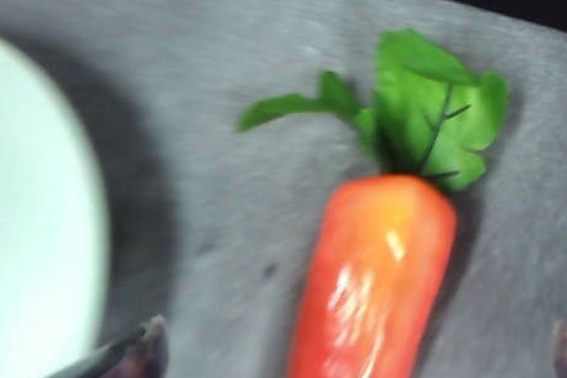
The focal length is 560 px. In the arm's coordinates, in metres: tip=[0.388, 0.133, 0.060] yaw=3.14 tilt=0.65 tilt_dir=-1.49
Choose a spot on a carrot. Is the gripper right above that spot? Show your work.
Carrot: pixel (360, 293)
Where the gripper would land: (366, 343)
Error right in the picture ~ -0.001 m
Error up in the picture ~ 0.013 m
Picture right, in the arm's axes = (cos(yaw), sin(yaw)) = (cos(3.14), sin(3.14)) = (-1.000, 0.002)
Picture up, in the arm's axes = (-sin(yaw), cos(yaw)) = (-0.002, -1.000)
Move = error right * picture right + error up * picture up = -0.001 * (-1.000, 0.002) + 0.013 * (-0.002, -1.000) = (0.001, -0.013) m
New position = tip + move = (0.388, 0.133) + (0.001, -0.013) = (0.389, 0.120) m
Length of the move = sqrt(0.001**2 + (-0.013)**2) = 0.013 m
Lined up (within 0.02 m)? 0.013 < 0.02, so yes
